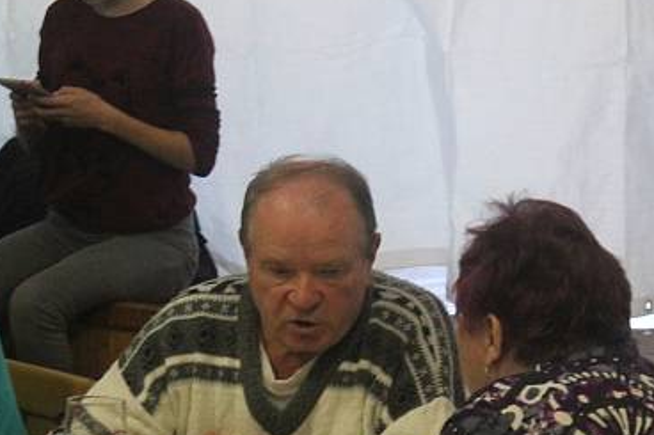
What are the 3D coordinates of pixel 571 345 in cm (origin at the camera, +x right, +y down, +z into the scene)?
(29, 15, 241)

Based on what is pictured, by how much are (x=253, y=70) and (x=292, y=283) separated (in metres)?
2.58

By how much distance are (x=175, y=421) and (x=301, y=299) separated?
0.25m

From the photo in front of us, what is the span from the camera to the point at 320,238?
2.67 metres

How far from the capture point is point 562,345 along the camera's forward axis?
2406 mm

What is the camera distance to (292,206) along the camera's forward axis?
2696 millimetres

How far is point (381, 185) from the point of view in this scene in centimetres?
511

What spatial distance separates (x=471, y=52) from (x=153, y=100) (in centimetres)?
81

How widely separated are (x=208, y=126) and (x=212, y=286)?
5.53 feet

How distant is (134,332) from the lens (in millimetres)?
4428

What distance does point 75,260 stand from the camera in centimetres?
447

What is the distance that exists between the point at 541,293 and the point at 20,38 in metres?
3.23

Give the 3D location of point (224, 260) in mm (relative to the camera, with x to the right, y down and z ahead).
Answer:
(-259, 109, 5218)

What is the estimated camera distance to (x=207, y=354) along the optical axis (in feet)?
8.93

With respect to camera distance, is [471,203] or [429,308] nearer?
[429,308]

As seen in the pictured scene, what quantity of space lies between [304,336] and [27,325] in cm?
188

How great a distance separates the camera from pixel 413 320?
107 inches

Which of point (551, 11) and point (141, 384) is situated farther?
point (551, 11)

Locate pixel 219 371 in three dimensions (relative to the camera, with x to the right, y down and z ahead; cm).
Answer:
(-14, 20, 271)

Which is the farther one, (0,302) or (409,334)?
(0,302)

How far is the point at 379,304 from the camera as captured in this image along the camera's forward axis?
2.74 m
